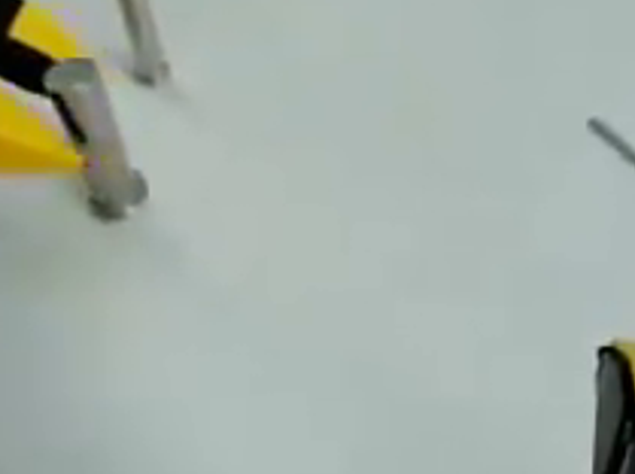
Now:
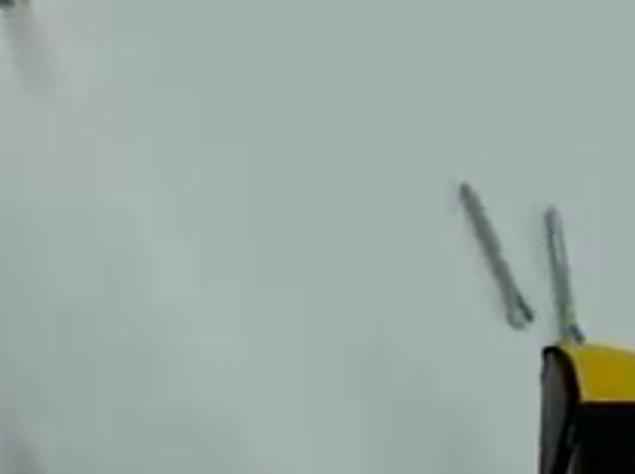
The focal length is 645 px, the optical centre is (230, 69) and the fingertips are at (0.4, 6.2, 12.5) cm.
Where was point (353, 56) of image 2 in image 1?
[465, 55]
